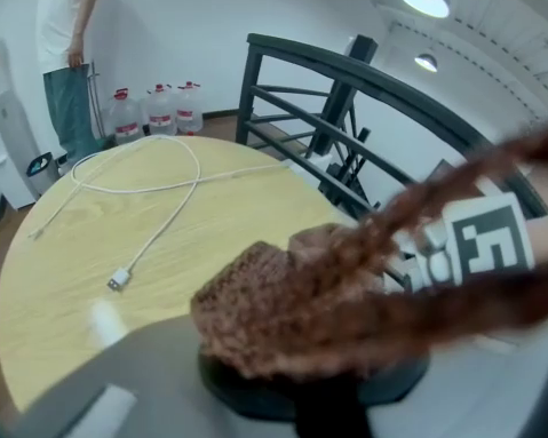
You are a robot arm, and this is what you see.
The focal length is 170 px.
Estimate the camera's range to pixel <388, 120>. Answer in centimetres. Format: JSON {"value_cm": 206.8}
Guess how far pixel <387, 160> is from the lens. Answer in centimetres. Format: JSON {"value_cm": 40.9}
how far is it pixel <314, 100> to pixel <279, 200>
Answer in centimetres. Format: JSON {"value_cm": 233.0}
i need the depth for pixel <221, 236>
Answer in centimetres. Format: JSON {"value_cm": 22.3}
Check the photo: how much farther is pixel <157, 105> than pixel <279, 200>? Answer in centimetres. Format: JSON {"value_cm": 84.5}
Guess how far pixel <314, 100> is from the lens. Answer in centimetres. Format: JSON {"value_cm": 195.5}
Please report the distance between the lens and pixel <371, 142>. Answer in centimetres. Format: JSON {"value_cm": 243.7}
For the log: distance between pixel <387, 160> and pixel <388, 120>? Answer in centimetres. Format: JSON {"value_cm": 257.5}
